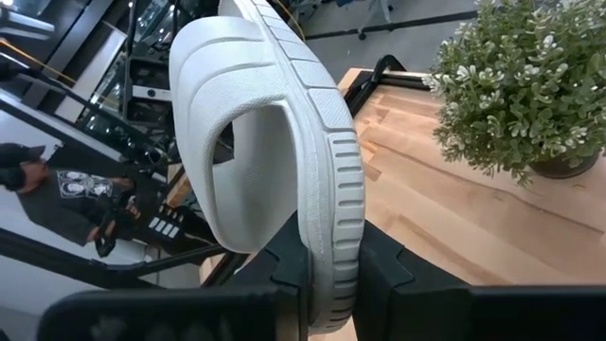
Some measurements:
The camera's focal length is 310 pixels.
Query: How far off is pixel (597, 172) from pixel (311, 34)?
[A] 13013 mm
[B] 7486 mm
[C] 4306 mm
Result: [C]
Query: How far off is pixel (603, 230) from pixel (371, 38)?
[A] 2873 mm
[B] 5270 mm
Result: [A]
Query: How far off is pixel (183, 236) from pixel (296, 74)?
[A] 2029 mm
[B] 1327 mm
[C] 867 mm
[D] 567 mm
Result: [A]
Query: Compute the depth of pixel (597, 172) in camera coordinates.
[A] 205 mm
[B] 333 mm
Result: [B]
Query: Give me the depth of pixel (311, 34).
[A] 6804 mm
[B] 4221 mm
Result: [B]
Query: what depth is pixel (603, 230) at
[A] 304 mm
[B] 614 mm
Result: [A]
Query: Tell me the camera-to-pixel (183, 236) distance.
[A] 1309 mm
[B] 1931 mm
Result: [B]
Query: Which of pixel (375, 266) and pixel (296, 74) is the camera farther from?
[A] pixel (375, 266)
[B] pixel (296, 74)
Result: [B]
